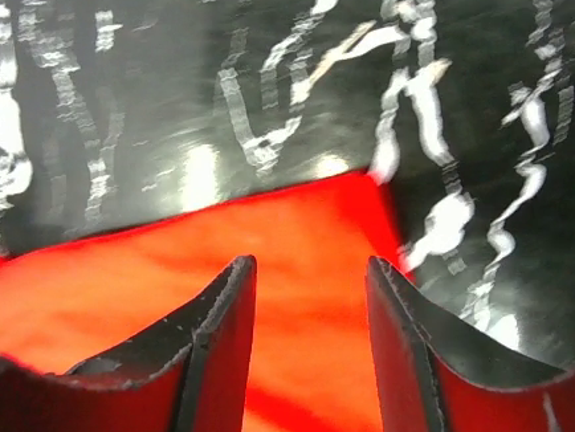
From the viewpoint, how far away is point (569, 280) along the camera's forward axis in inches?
6.07

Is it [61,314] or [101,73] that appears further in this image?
[61,314]

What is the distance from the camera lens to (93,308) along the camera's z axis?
0.798 feet

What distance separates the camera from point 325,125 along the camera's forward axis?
0.18 m

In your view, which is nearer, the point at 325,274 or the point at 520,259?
the point at 520,259

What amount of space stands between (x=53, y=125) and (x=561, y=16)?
8.49 inches

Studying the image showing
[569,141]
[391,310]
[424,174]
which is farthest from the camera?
[424,174]

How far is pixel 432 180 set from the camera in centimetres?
16.7

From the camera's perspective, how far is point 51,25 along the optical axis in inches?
9.19

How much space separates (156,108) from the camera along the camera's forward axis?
215 mm

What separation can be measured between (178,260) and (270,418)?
73mm

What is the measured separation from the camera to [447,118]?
0.525 feet

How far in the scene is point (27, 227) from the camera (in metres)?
0.27

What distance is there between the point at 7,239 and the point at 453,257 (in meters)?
0.23

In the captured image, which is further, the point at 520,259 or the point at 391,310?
the point at 520,259

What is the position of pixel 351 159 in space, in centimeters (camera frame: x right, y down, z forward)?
(2.2, -2.0, 17.9)

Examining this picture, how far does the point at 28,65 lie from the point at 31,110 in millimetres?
21

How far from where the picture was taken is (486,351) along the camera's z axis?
0.260ft

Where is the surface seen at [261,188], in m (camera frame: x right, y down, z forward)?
(-0.010, -0.011, 0.200)

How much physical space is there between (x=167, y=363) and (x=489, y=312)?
0.12 meters

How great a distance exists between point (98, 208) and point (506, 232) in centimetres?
17.9

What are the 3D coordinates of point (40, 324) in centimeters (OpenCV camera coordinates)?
(-12.1, 5.3, 26.1)

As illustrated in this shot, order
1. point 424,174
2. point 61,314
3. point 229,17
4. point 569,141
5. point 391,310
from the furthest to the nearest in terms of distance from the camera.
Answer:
point 61,314 → point 229,17 → point 424,174 → point 569,141 → point 391,310
